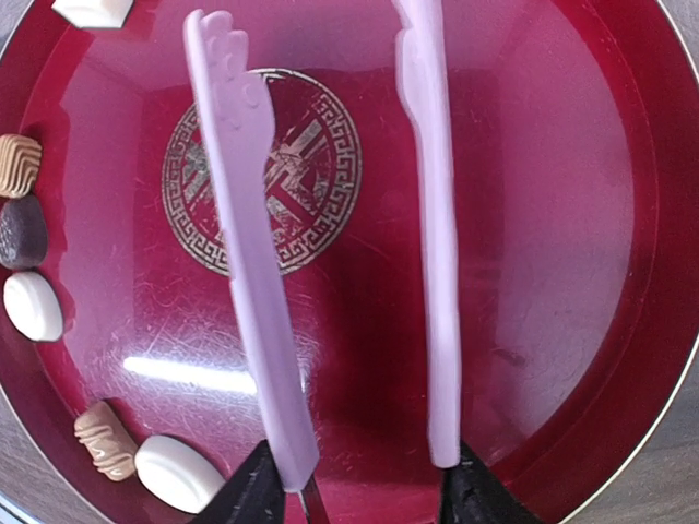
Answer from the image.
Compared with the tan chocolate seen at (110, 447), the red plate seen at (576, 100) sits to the right in the photo.
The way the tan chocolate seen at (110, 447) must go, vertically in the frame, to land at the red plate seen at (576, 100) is up.
